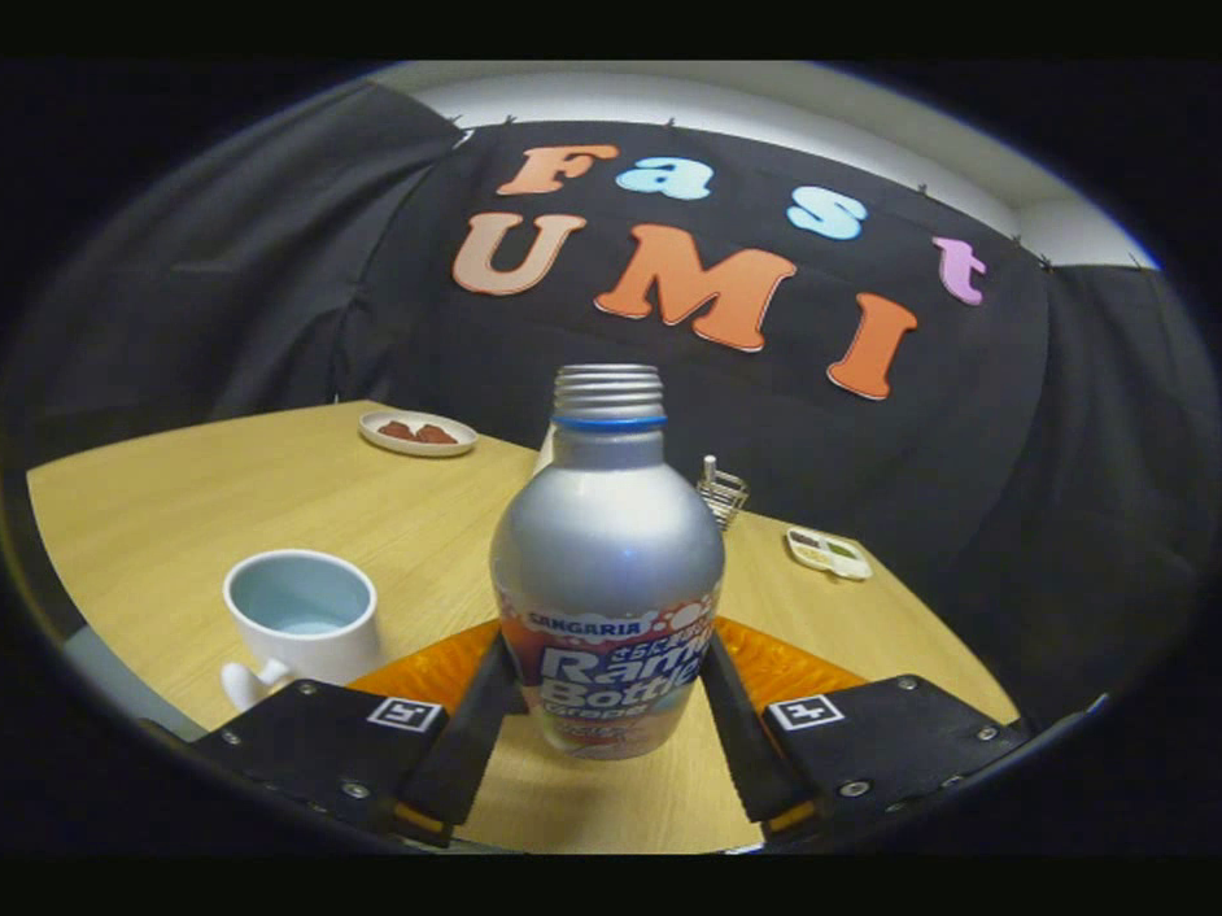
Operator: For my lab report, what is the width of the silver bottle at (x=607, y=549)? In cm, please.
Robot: 6.2 centimeters
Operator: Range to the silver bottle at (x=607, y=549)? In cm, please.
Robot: 9.4 centimeters
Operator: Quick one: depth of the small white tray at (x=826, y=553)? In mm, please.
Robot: 661 millimeters
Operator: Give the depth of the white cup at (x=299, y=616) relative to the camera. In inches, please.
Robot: 6.7 inches
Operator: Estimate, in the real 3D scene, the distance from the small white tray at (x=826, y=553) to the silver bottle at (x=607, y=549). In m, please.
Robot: 0.720 meters
